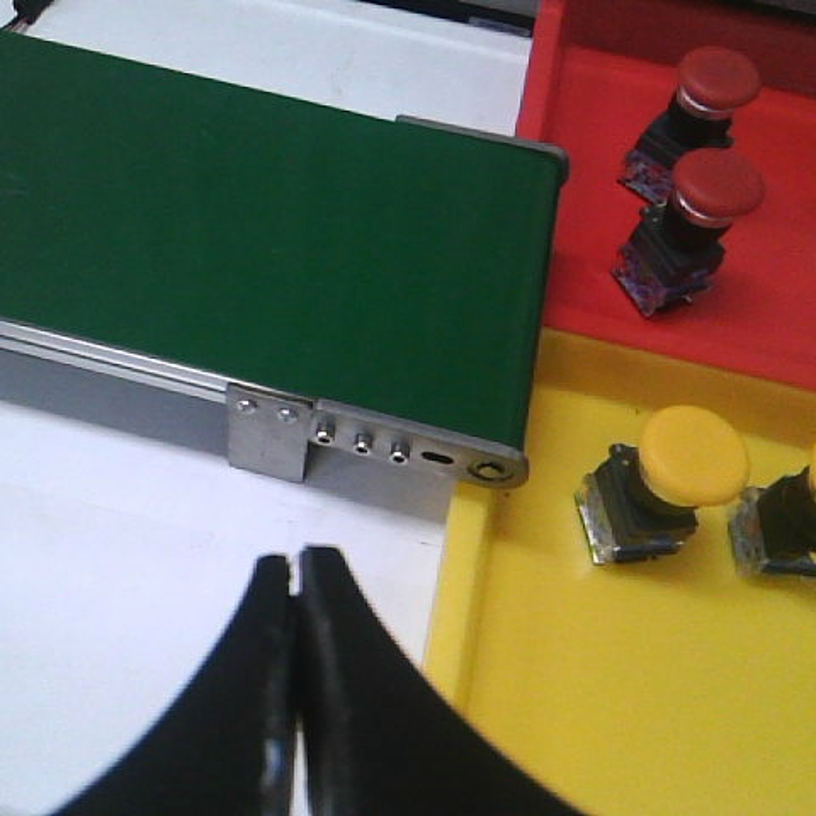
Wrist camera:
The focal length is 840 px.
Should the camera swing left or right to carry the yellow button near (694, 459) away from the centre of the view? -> left
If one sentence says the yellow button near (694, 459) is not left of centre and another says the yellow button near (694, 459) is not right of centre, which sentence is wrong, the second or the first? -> the second
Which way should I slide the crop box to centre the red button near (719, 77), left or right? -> right
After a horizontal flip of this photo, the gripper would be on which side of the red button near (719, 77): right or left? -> right
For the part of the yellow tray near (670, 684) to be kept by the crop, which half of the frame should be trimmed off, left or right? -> left
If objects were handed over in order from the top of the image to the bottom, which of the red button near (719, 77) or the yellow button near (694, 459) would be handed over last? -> the yellow button
